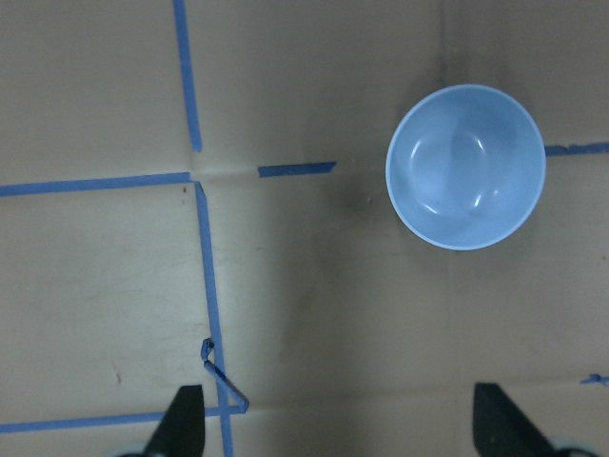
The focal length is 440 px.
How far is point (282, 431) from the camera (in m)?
0.453
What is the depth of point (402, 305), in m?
0.436
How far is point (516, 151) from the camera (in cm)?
38.3
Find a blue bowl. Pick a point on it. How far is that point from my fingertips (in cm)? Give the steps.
Where the fingertips would meet: at (341, 388), depth ≈ 16.0 cm
Blue bowl: at (465, 167), depth ≈ 40.8 cm
Forward = object depth - fingertip depth = 40.8 - 16.0 = 24.8 cm
Right of the fingertips ≈ 13.4 cm
Down from the fingertips ≈ -11.6 cm
Distance = √(forward² + right² + down²) = √(24.8² + 13.4² + (-11.6)²) = 30.5 cm
